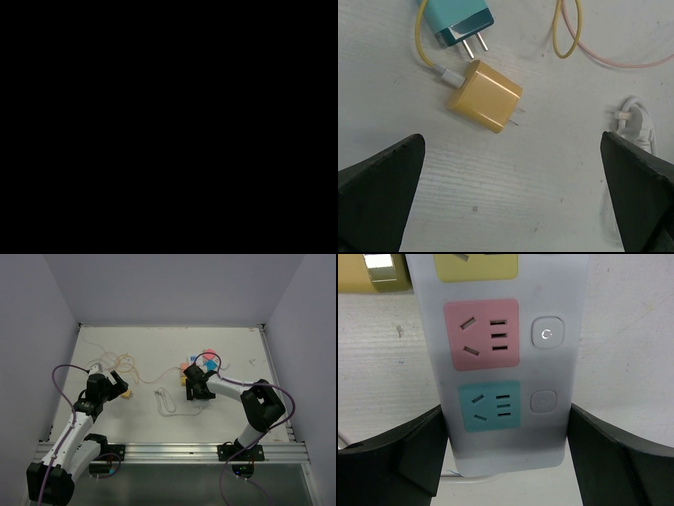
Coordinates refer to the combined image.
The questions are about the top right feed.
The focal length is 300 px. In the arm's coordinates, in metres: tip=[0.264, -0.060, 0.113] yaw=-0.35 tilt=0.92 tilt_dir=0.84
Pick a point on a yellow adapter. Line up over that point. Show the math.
Yellow adapter: pixel (485, 96)
Spot straight below the gripper: (468, 118)
Error right in the image ~ 0.011 m
Error up in the image ~ 0.016 m
Image right, in the arm's axes = (cos(yaw), sin(yaw)) = (cos(-0.35), sin(-0.35)) = (0.939, -0.343)
Image up, in the arm's axes = (-sin(yaw), cos(yaw)) = (0.343, 0.939)
Move = error right * image right + error up * image up = 0.011 * (0.939, -0.343) + 0.016 * (0.343, 0.939) = (0.016, 0.011) m
New position = tip + move = (0.264, -0.060) + (0.016, 0.011) = (0.280, -0.049) m
Length of the move = sqrt(0.016**2 + 0.011**2) = 0.019 m
Lined up before the move (within 0.02 m)? 0.019 < 0.02, so yes
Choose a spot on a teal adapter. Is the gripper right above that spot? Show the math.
Teal adapter: pixel (455, 7)
Spot straight below the gripper: (468, 118)
Error right in the image ~ -0.011 m
Error up in the image ~ 0.079 m
Image right, in the arm's axes = (cos(yaw), sin(yaw)) = (cos(-0.35), sin(-0.35)) = (0.939, -0.343)
Image up, in the arm's axes = (-sin(yaw), cos(yaw)) = (0.343, 0.939)
Move = error right * image right + error up * image up = -0.011 * (0.939, -0.343) + 0.079 * (0.343, 0.939) = (0.017, 0.078) m
New position = tip + move = (0.264, -0.060) + (0.017, 0.078) = (0.281, 0.018) m
Length of the move = sqrt(0.017**2 + 0.078**2) = 0.080 m
Lined up (within 0.02 m)? 0.080 >= 0.02, so no
